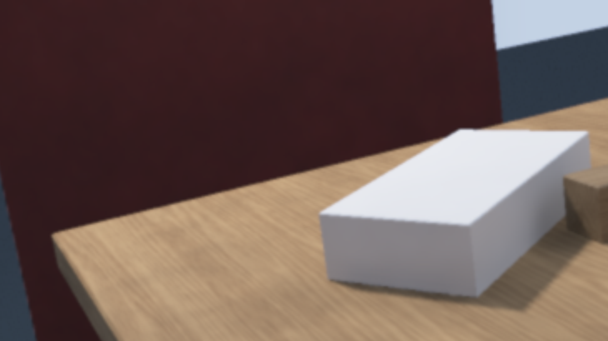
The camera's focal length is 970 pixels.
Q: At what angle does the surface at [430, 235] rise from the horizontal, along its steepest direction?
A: 90°
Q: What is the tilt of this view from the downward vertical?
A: 75°
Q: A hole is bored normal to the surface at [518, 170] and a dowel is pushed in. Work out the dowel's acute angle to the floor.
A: 90°
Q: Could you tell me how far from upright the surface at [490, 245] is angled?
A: 0°
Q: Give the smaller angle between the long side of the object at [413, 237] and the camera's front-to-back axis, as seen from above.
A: 36°
